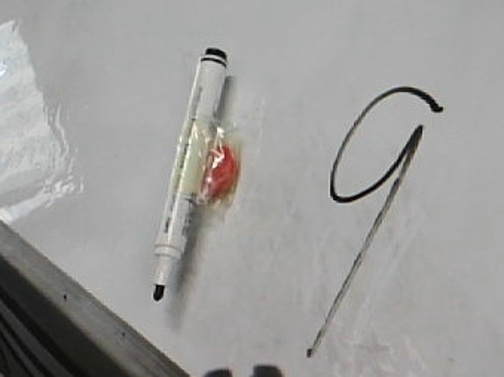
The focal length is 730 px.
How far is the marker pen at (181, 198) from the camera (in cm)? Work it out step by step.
Physical size ≈ 13.6 cm
Endpoints: (156, 299), (218, 50)
Apparent size = sqrt((218 - 156)^2 + (299 - 50)^2) = 257 px
Depth = focal length * physical size / apparent size = 730 * 13.6 / 257 = 38.6 cm
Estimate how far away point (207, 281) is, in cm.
37.2
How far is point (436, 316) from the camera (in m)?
0.289
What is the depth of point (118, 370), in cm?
39.1
